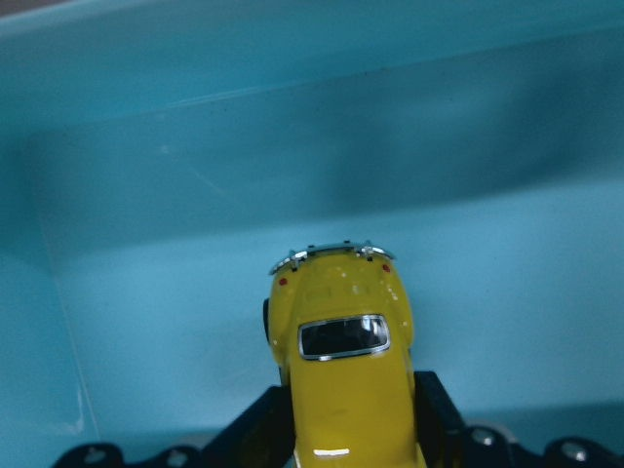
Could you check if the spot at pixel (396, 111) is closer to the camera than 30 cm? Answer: yes
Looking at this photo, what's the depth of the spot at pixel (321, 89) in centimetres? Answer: 18.6 cm, roughly.
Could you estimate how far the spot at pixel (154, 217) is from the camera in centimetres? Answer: 20.8 cm, roughly.
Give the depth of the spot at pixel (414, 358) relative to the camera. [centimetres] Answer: I'd say 20.1 cm.
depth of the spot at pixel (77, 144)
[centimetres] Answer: Roughly 20.6 cm.
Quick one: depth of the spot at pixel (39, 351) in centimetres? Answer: 21.1 cm, roughly.
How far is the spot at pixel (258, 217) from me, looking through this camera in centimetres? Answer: 20.0 cm or so.
